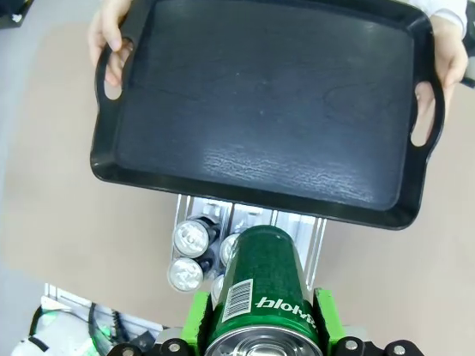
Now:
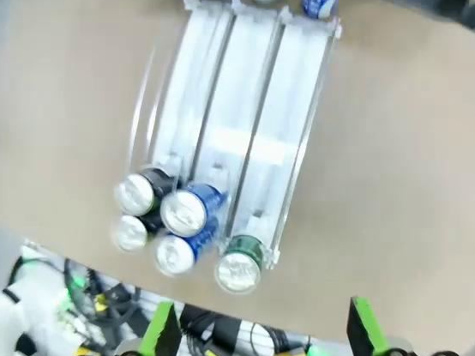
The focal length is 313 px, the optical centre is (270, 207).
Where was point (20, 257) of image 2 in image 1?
[39, 308]
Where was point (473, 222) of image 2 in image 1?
[469, 243]
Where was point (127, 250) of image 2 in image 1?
[182, 290]
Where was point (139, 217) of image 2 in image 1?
[195, 259]
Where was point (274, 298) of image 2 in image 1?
hidden
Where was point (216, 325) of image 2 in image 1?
out of view
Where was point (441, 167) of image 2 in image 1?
[437, 200]
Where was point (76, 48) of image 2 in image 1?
hidden
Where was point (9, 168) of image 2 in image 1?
[38, 218]
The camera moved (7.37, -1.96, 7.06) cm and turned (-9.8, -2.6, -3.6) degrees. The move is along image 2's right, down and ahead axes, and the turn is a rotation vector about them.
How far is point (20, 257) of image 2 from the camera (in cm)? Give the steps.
Same point in image 1: (39, 308)
Lens distortion: too large to triangulate
Estimated depth ≈ 68.0 cm
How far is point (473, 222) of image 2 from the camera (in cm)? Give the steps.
Same point in image 1: (469, 243)
Lens distortion: too large to triangulate
Estimated depth ≈ 45.9 cm
